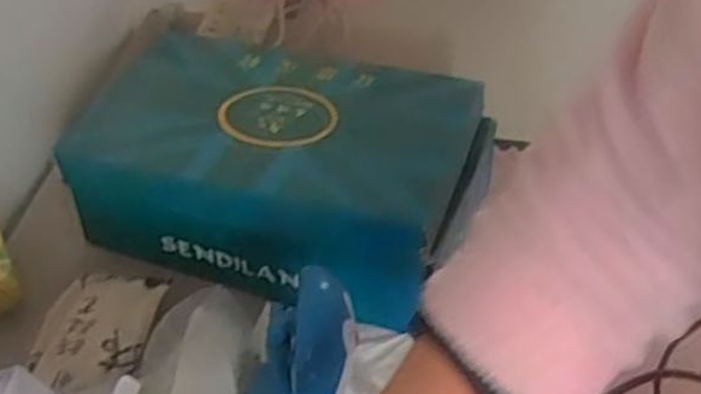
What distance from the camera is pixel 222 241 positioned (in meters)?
0.71

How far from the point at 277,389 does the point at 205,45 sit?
0.39 m

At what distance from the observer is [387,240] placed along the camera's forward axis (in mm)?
696

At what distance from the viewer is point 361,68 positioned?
0.77 meters

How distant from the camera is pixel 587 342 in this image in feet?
1.23

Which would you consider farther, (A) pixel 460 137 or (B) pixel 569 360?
(A) pixel 460 137

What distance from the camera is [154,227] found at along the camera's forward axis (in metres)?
0.74

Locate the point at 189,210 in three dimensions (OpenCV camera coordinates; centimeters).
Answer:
(-13.5, 1.0, 70.4)

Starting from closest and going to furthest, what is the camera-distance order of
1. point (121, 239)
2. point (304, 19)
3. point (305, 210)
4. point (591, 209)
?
point (591, 209) → point (305, 210) → point (121, 239) → point (304, 19)

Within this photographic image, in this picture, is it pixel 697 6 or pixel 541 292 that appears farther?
pixel 541 292

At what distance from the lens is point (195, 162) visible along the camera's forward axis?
693 millimetres

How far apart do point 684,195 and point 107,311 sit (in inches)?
19.15

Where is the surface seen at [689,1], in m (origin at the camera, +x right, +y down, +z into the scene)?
(0.126, -0.072, 0.293)

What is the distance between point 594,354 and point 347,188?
1.090ft

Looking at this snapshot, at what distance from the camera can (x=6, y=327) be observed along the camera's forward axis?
0.73m

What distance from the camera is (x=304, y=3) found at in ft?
3.44

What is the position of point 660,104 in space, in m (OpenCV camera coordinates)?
(0.121, -0.036, 0.312)

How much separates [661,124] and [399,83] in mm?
457

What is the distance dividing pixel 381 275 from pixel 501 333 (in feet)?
1.10

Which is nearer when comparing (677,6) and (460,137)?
(677,6)

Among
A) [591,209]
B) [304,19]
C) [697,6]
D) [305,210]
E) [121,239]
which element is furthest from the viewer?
[304,19]

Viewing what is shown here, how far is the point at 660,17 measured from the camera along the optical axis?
312 mm

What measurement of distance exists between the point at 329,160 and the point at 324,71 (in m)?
0.12
